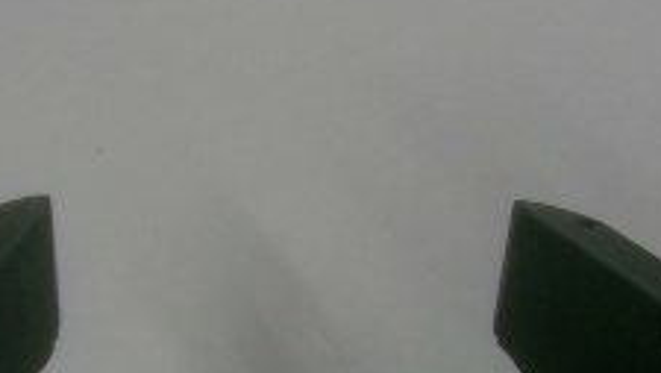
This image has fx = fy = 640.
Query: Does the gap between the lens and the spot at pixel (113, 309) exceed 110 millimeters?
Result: Yep.
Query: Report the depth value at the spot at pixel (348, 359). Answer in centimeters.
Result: 17.1 centimeters.
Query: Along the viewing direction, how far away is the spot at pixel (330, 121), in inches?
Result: 8.2 inches.
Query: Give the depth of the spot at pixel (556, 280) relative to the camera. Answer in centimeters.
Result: 9.3 centimeters.
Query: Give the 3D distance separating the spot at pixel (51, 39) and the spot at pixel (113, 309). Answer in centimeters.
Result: 10.5 centimeters.
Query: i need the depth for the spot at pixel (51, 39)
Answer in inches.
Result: 8.4 inches.
